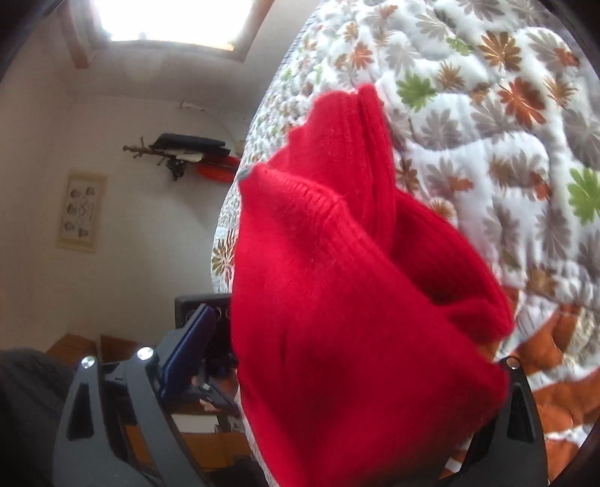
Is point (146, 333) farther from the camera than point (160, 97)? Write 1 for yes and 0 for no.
1
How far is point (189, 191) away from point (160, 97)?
1.25 m.
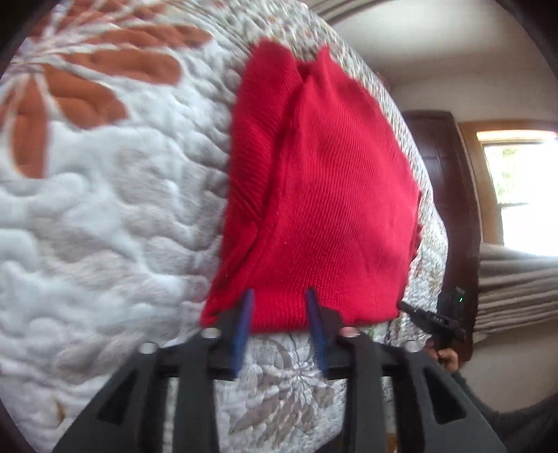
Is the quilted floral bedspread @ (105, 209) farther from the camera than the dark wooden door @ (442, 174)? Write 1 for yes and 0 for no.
0
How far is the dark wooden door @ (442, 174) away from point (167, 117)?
1.64 m.
